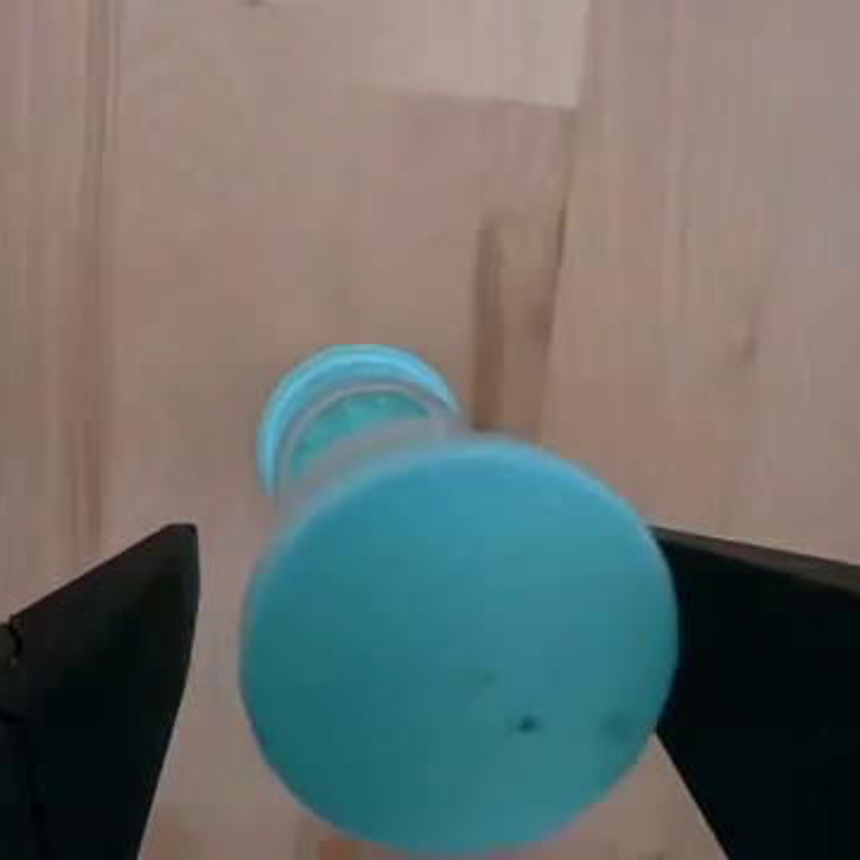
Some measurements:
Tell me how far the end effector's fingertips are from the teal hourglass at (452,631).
I'd put it at 1.6 in.
